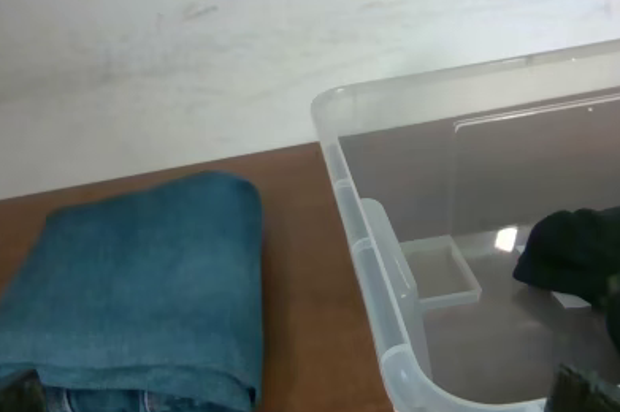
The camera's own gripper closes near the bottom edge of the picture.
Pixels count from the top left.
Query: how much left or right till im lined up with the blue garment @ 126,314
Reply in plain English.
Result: Compared with the fingertips, the blue garment @ 126,314 sits off to the side by 10.8 centimeters left.
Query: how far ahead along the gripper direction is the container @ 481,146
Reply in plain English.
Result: Depth-wise, along the approach, the container @ 481,146 lies in front of the fingers by 28.6 centimeters.
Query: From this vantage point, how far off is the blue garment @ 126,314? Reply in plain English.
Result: From the viewpoint of this photo, the blue garment @ 126,314 is 31.7 centimeters away.
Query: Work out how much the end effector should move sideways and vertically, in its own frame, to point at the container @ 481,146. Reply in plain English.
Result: In the gripper's own frame, pointing the fingers straight at the container @ 481,146 calls for a shift of 13.1 centimeters right and 4.9 centimeters down.
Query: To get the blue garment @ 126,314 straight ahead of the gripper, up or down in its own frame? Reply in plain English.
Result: To aim directly at the blue garment @ 126,314, the end effector must shift, in its own frame, down.
